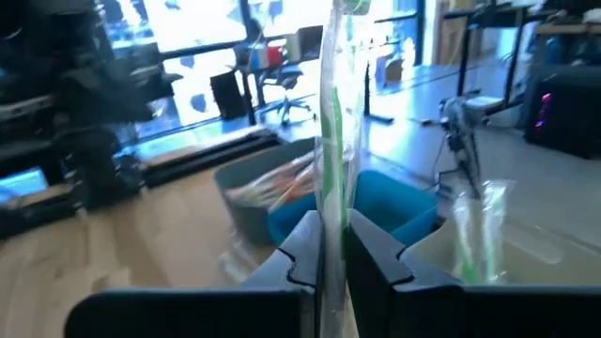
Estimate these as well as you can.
**What's the camera's distance to point (71, 141)?**
Approximately 0.51 m

**Which is the more distant of point (585, 158) and point (377, 67)?**
Point (377, 67)

**Given 2.7 m, is point (456, 125) nearer the camera than that? (Y/N)**
Y

**please estimate depth for point (547, 62)**
Approximately 2.41 m

**ok so point (268, 196) and point (353, 245), which one is further away from the camera in this shot**
Point (268, 196)

**Give the 3D distance separating point (353, 245) and point (268, 196).**
Approximately 0.39 m

**What is the direct line distance between point (456, 125) and point (377, 67)?**
Approximately 2.75 m

**Measure how far point (547, 62) and point (585, 158) are from each other.**
Approximately 0.82 m

